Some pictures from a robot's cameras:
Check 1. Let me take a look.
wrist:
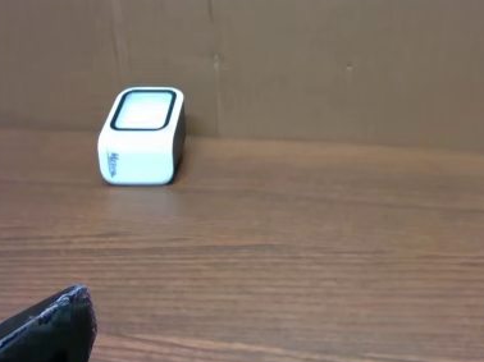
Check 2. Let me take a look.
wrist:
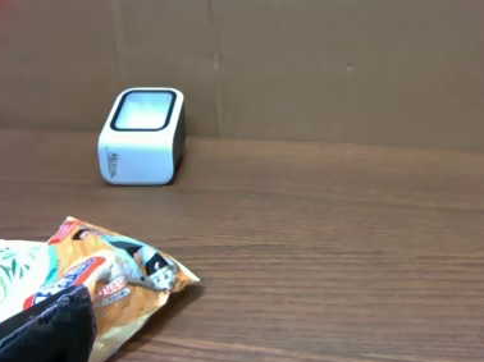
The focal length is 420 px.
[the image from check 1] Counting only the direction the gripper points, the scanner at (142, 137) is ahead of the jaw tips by 38.3 cm.
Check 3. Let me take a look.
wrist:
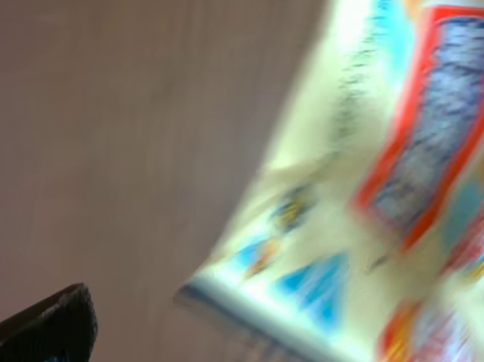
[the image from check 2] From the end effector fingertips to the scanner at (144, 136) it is 43.9 cm.
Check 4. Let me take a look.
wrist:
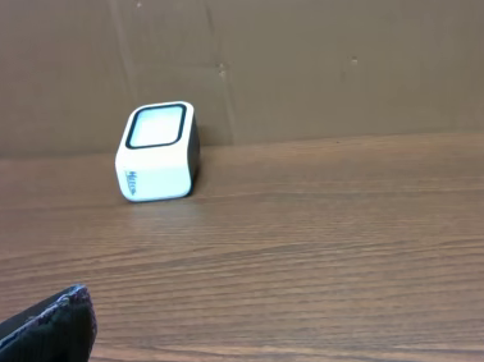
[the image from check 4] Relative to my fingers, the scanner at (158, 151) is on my left.
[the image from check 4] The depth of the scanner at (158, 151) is 50.3 cm.
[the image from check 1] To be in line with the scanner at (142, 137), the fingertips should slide 18.0 cm to the left.
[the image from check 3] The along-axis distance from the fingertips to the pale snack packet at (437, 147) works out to 7.2 cm.
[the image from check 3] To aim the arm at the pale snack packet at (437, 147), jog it 5.4 cm to the right and 0.9 cm up.
